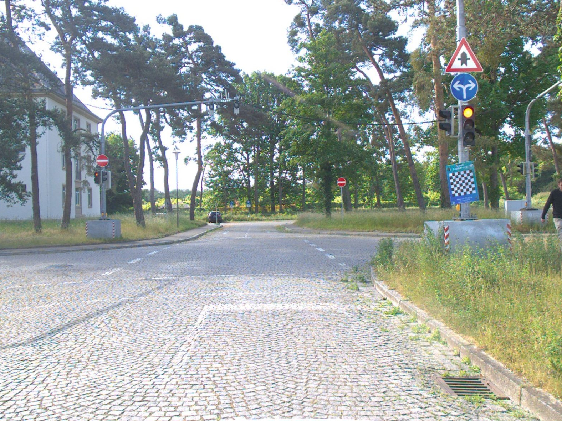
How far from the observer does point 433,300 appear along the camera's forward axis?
836cm

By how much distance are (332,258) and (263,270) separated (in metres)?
3.69

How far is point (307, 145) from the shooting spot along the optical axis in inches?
1667

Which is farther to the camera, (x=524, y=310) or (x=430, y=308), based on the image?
(x=430, y=308)

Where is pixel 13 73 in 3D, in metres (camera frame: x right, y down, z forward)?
(-12.18, -5.96, 26.06)

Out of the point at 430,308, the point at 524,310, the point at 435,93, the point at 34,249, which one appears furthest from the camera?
the point at 435,93

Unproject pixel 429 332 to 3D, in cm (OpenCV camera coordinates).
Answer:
(190, 148, 738)

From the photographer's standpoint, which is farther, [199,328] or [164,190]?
[164,190]

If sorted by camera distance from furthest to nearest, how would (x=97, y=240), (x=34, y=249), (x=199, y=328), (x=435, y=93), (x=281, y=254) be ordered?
(x=435, y=93), (x=97, y=240), (x=34, y=249), (x=281, y=254), (x=199, y=328)

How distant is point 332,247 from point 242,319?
1412cm

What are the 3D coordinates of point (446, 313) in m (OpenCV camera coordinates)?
(2.16, 1.29, 7.54)

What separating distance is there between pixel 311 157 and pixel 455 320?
113 ft

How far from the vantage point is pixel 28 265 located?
1777 cm

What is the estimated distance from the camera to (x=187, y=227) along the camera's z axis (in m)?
44.1

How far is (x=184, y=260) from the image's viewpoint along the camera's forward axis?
17.7m

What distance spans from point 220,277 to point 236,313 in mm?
4688

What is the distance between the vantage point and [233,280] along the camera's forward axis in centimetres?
1235

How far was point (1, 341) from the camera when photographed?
7439 millimetres

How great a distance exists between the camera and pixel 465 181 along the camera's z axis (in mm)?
42155

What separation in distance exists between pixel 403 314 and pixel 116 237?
23022 mm

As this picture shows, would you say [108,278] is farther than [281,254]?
No

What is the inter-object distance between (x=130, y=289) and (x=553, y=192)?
8.98m

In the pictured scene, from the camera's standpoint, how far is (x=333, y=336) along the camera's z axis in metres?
7.02
